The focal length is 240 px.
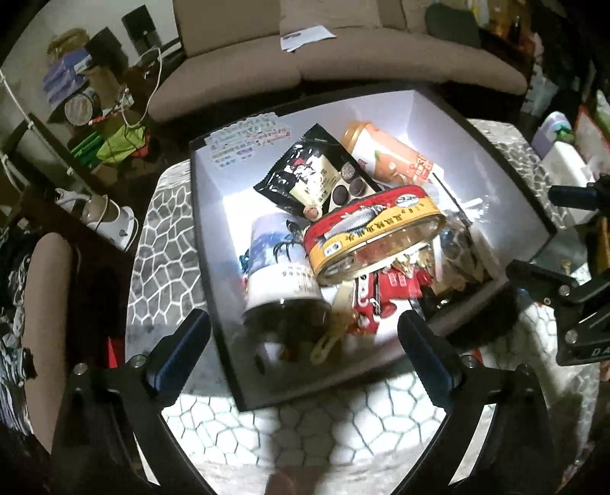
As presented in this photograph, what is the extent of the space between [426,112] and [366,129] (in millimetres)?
115

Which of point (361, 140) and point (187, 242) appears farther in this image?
point (187, 242)

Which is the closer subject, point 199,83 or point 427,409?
point 427,409

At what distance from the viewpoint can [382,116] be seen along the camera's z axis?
303 mm

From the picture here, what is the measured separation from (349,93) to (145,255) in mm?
388

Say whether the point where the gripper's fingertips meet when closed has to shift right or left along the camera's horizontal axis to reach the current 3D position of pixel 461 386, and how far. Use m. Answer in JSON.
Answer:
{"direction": "right", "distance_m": 0.055}

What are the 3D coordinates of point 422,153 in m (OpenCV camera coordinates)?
(0.198, -0.152, 0.334)

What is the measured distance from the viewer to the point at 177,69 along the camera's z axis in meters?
0.793

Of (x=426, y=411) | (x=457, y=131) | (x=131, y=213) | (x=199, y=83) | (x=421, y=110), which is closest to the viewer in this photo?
(x=426, y=411)

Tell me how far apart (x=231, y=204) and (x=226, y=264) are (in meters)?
0.137

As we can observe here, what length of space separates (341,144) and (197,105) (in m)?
0.745

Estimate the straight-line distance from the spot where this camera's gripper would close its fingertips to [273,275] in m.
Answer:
0.074

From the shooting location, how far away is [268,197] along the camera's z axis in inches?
9.61

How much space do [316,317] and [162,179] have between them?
0.399m

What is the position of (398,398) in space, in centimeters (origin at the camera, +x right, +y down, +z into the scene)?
(10.2, 16.5, 19.8)

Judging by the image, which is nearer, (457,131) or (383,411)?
(383,411)

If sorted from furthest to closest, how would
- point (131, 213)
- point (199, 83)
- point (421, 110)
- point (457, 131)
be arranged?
point (131, 213) → point (199, 83) → point (421, 110) → point (457, 131)

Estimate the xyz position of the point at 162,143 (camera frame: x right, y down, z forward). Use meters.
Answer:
(-0.646, -0.468, 0.869)

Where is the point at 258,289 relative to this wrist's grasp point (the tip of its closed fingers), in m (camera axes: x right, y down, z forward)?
(-0.038, 0.003, 0.066)

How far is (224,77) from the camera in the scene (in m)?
0.659

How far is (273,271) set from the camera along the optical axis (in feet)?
0.666

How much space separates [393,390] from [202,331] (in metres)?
0.212

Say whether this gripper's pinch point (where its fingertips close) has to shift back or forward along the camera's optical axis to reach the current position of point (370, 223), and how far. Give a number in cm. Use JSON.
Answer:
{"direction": "forward", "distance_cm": 6.5}

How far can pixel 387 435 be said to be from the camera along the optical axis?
0.180 m

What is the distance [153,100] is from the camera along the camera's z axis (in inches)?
26.25

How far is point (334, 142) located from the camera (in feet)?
0.820

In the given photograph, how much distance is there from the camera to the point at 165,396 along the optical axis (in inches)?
2.43
